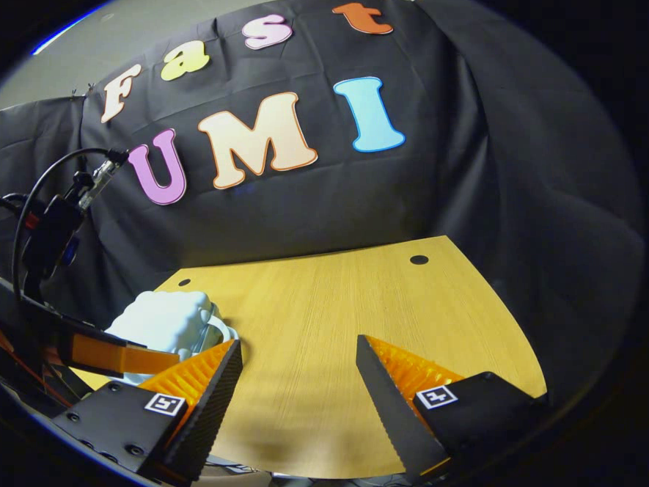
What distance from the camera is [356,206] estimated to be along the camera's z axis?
0.751 metres

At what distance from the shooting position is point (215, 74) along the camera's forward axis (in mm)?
592

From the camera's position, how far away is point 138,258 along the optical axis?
877mm

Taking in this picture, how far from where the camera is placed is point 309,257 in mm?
823

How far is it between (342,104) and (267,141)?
281 mm

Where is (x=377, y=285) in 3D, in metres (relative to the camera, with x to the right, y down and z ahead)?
(0.137, 0.122, 0.591)

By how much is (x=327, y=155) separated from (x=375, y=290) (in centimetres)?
47.2

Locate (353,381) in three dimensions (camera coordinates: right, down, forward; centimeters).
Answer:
(5.6, 26.2, 33.4)

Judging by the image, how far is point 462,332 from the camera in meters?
0.368

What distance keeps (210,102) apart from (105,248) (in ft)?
3.172

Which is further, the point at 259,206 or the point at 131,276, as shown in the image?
the point at 131,276

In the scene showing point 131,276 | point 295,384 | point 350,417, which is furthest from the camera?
point 131,276

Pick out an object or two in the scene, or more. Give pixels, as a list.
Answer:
- suitcase [163,320]

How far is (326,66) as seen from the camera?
23.05 inches

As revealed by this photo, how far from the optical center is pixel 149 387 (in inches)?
2.64

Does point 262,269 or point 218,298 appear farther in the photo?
point 262,269

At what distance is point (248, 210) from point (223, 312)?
394 mm

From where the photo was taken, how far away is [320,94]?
627mm
